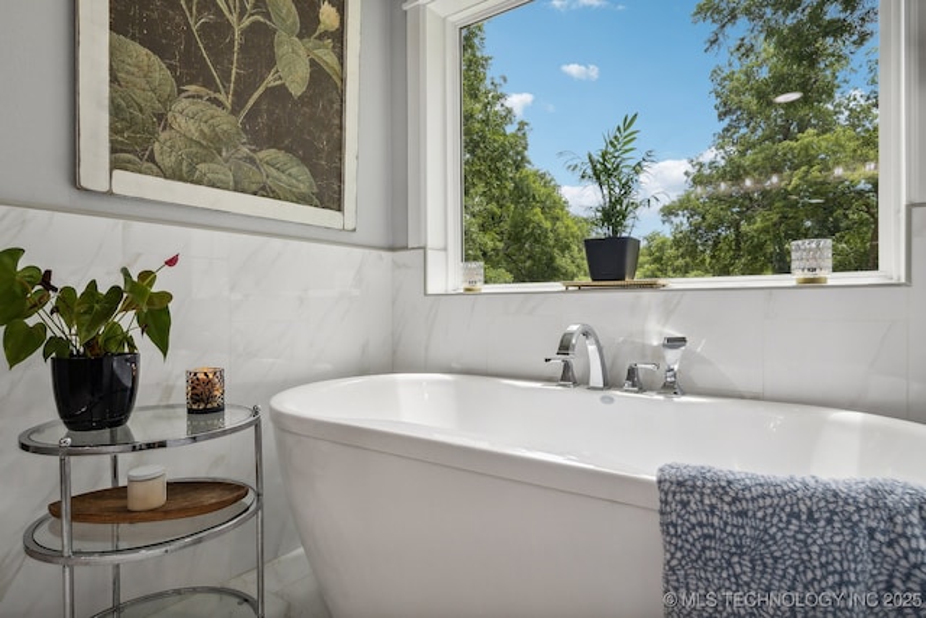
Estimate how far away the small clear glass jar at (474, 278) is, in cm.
229.3
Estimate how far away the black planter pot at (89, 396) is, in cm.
111.5
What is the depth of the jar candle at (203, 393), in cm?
132.9
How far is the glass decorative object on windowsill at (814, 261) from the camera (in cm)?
158.8
